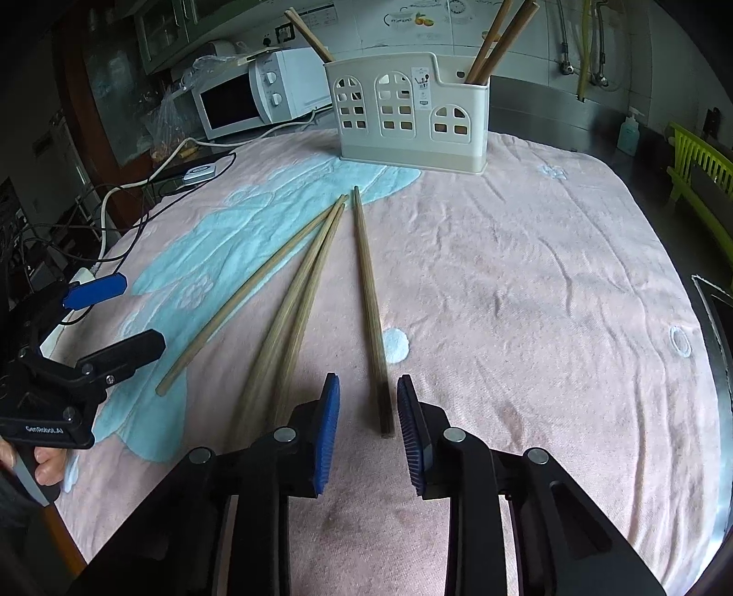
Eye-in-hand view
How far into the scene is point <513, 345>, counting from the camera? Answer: Close to 14.0 centimetres.
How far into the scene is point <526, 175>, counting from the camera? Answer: Close to 27.3 centimetres.
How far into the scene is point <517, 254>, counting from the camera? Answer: Close to 18.5 centimetres.
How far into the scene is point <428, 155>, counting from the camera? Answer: Close to 28.5 centimetres.
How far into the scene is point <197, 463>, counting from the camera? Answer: Close to 6.1 centimetres.
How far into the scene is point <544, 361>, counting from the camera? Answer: Close to 13.1 centimetres.
